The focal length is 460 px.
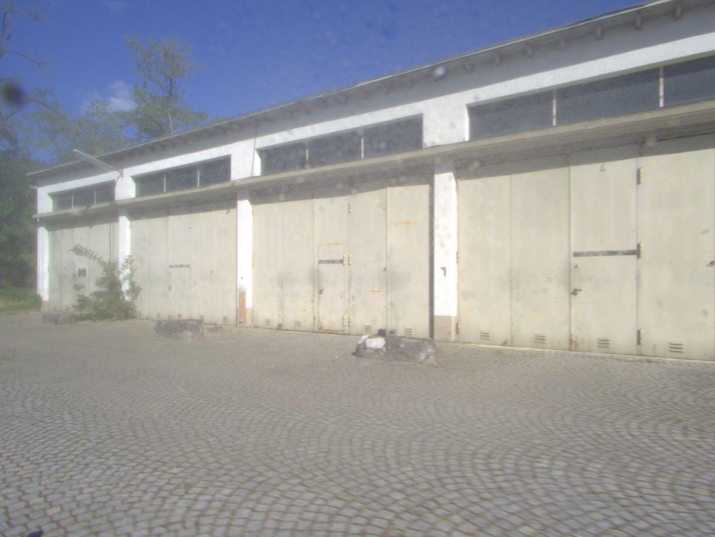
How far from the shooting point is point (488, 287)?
9.28 m

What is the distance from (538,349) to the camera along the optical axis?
868cm

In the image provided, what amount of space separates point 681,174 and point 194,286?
12.6 meters

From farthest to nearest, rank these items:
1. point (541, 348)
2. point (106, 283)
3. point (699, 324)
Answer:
point (106, 283) > point (541, 348) > point (699, 324)

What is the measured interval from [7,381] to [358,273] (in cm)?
685

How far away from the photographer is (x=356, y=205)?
1103 centimetres

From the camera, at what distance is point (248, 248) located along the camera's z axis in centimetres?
1287

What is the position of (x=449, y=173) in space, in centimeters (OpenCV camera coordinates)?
(192, -190, 965)

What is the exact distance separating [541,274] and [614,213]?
5.23 feet

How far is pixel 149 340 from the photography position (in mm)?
10577

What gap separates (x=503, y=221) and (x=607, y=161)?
203 centimetres

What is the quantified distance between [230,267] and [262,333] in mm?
2484

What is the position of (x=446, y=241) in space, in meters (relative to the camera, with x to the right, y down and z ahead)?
(1.87, -0.55, 9.66)

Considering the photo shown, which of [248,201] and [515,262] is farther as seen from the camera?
[248,201]

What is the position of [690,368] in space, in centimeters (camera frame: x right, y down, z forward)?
(518, 150, 709)

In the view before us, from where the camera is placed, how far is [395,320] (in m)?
10.4

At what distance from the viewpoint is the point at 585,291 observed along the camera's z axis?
327 inches

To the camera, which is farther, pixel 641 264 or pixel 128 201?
pixel 128 201

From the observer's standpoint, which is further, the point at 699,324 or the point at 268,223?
the point at 268,223

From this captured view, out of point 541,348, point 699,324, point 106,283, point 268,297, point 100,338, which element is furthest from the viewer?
point 106,283

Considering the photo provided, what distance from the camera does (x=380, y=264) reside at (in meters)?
10.6

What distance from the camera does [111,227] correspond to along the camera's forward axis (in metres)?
16.9

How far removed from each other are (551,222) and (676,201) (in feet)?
6.41
